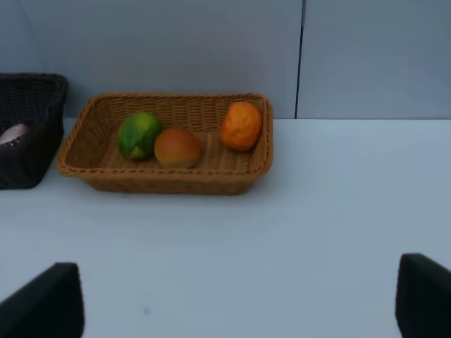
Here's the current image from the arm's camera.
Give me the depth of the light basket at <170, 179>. The light basket at <170, 179> has a depth from the camera of 55.0 centimetres.
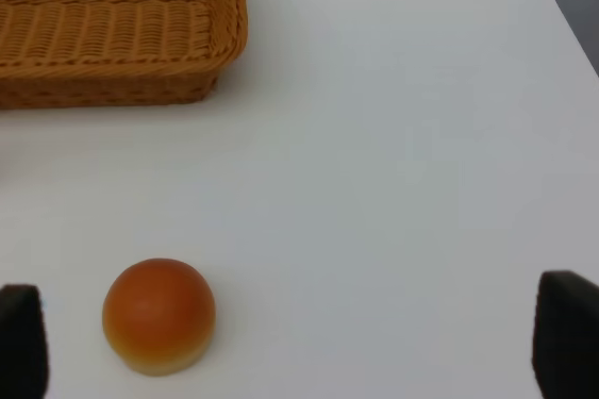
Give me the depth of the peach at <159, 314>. The peach at <159, 314> has a depth from the camera of 36.5 centimetres.
